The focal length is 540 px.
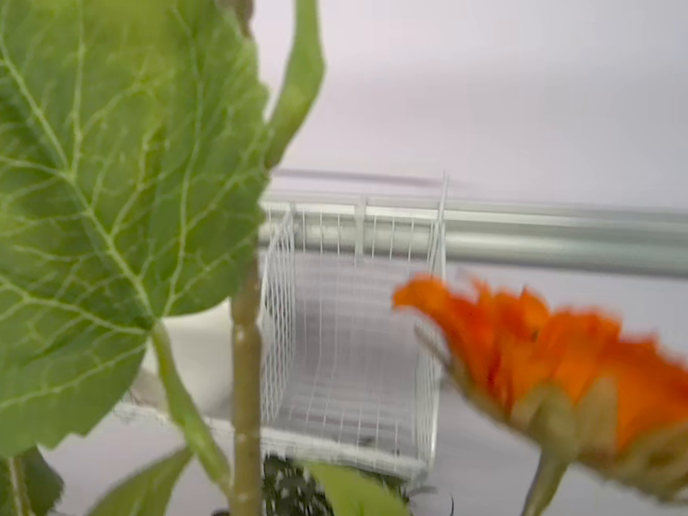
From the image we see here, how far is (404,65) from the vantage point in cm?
38.4

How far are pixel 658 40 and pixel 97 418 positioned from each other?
0.389m

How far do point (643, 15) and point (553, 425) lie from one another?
30.1 cm

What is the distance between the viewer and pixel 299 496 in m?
0.383

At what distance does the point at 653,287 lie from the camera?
0.427 metres

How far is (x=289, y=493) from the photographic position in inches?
15.10

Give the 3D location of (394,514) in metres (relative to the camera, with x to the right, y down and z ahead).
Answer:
(0.016, 0.078, 0.177)

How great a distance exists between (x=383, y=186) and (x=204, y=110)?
347 millimetres

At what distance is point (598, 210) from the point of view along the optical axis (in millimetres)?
402

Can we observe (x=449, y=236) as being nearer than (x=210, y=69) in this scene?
No

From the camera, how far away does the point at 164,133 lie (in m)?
0.068

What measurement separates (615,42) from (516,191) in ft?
0.307

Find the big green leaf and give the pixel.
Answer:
[39,176]

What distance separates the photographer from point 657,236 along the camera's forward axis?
0.399 m

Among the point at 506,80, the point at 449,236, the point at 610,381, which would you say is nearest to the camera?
the point at 610,381

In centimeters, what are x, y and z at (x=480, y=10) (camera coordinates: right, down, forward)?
(7.8, -14.0, 37.0)

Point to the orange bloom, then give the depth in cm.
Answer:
(615, 393), 13.3 cm

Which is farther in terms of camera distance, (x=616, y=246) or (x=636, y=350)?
(x=616, y=246)

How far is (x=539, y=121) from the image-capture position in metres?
0.388
